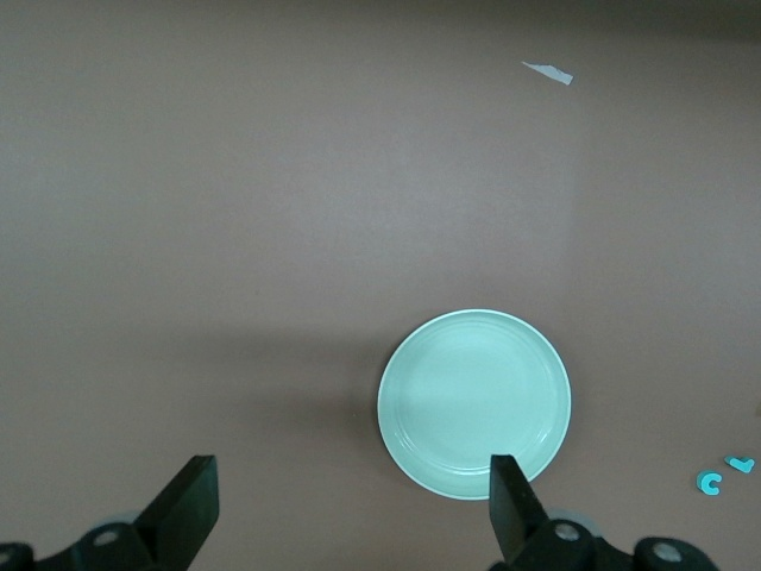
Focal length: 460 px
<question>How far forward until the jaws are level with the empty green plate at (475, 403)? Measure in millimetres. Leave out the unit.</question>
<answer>316</answer>
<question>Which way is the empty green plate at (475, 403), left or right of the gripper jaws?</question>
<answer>right</answer>
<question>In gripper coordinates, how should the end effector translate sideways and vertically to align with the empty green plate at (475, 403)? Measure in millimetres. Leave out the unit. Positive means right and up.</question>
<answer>[106, -85]</answer>
